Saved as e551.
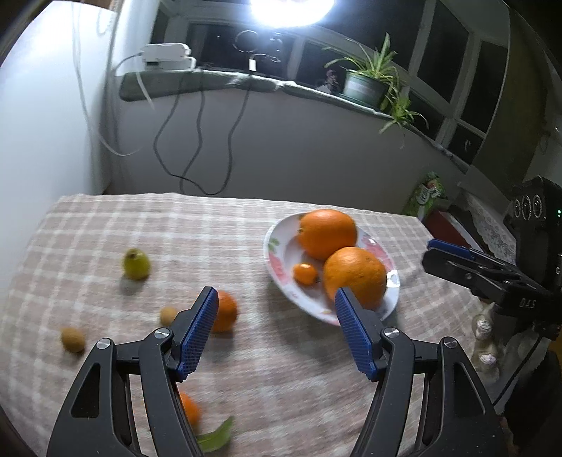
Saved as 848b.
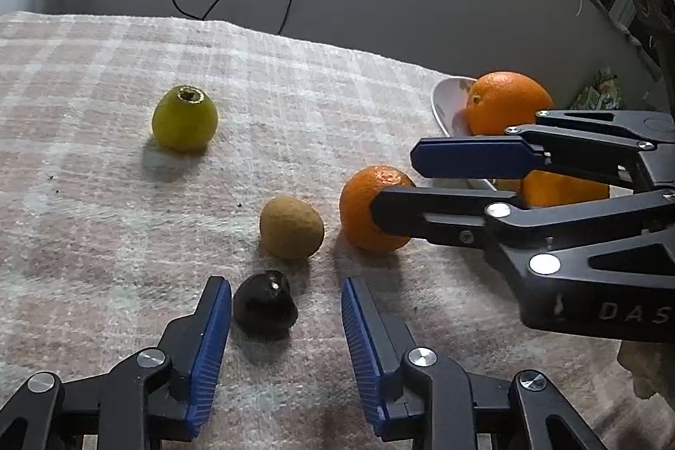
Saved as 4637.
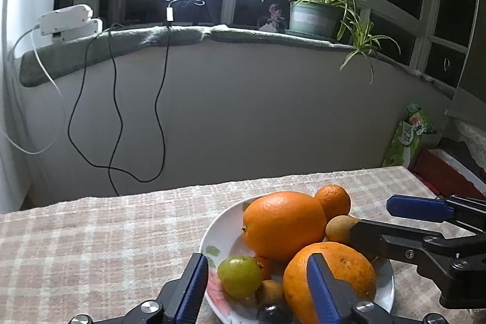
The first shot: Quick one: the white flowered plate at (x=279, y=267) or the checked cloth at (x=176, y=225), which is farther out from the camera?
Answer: The checked cloth
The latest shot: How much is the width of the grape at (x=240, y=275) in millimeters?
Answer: 33 mm
